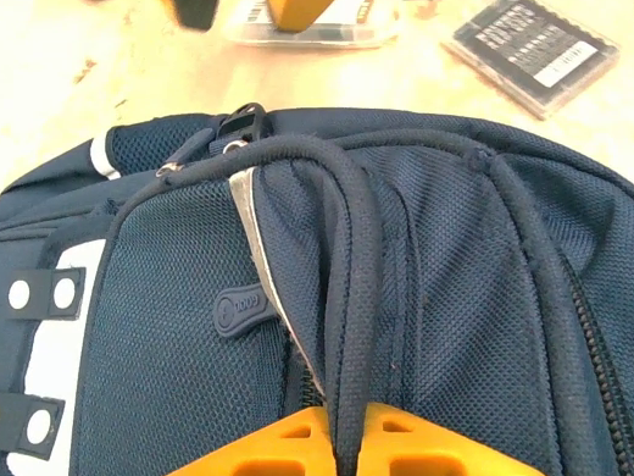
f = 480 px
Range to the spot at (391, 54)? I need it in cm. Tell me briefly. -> Looks like 32.1 centimetres.
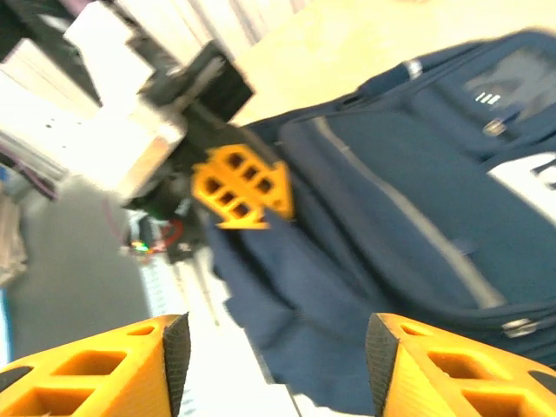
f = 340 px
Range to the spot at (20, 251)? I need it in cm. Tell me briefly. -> Looks like 66.9 centimetres.
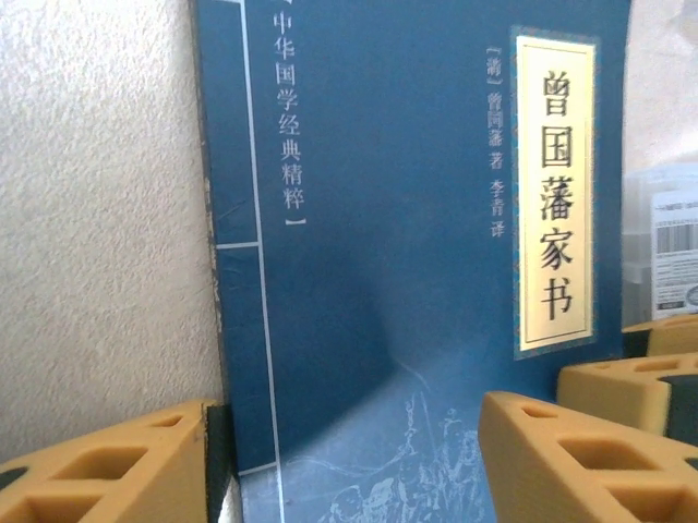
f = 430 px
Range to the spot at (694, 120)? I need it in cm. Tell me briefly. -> Looks like 19.6 centimetres.
